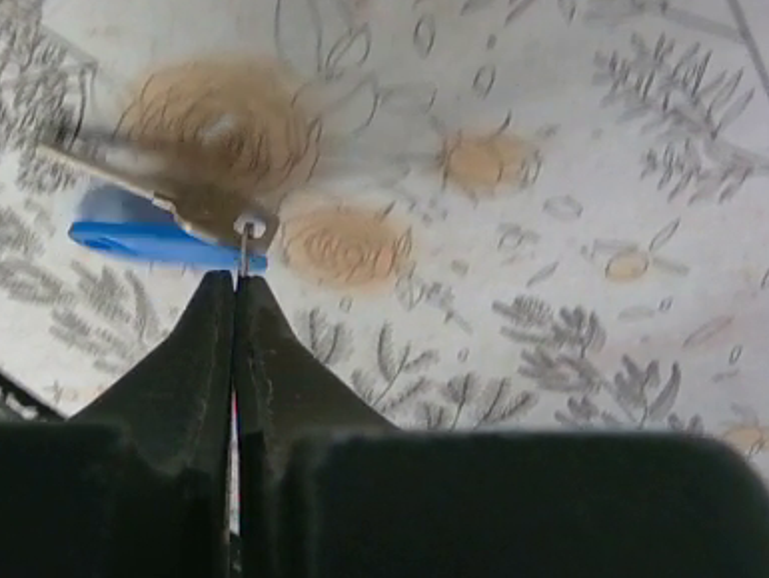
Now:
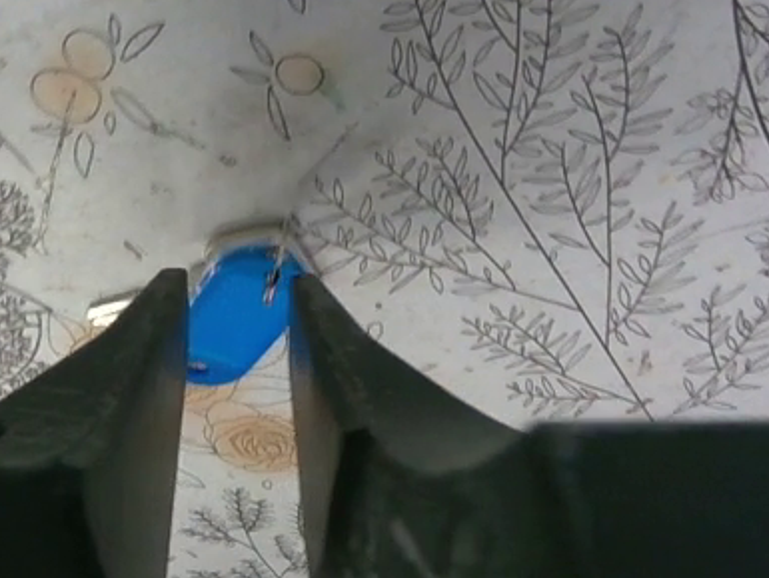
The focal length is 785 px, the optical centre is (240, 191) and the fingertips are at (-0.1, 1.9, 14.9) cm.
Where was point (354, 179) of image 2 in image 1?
out of view
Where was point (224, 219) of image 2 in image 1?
out of view
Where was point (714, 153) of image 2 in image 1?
out of view
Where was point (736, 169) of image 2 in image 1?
out of view
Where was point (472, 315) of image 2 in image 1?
[608, 51]
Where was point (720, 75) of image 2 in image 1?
out of view
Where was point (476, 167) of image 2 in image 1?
out of view
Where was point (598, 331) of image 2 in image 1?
[766, 69]
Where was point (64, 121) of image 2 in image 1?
out of view
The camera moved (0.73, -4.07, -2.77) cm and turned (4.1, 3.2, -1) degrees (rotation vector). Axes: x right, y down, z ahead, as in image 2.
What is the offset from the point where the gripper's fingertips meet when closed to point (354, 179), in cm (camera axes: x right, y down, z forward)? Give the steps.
In image 1: out of view, so can't triangulate
Depth by eye: about 14.8 cm
Right of the camera = (x - centre x) * depth / focal length = (354 - 240) * 14.8 / 785 = 2.1 cm
Down from the camera = (y - centre y) * depth / focal length = (179 - 191) * 14.8 / 785 = -0.2 cm
Offset = (right, down, depth) - fingertips = (2.1, -0.2, 14.8) - (-0.1, 1.9, 14.9) = (2.2, -2.1, -0.1) cm
Between the fingers? no
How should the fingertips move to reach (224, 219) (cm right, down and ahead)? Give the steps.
In image 1: out of view, so can't triangulate
Depth by eye: about 15.6 cm
Right of the camera = (x - centre x) * depth / focal length = (224 - 240) * 15.6 / 785 = -0.3 cm
Down from the camera = (y - centre y) * depth / focal length = (219 - 191) * 15.6 / 785 = 0.6 cm
Offset = (right, down, depth) - fingertips = (-0.3, 0.6, 15.6) - (-0.1, 1.9, 14.9) = (-0.2, -1.3, 0.7) cm
Between the fingers? maybe
